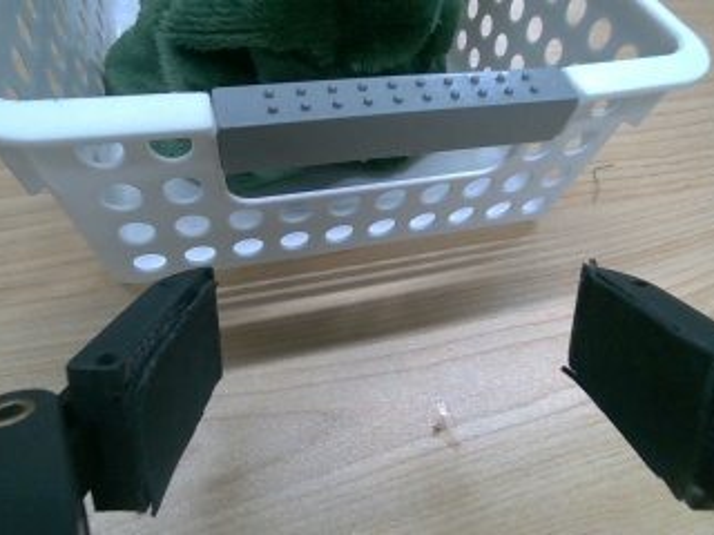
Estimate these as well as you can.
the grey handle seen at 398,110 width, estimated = 1.7 cm.
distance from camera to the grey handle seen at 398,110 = 9.9 cm.
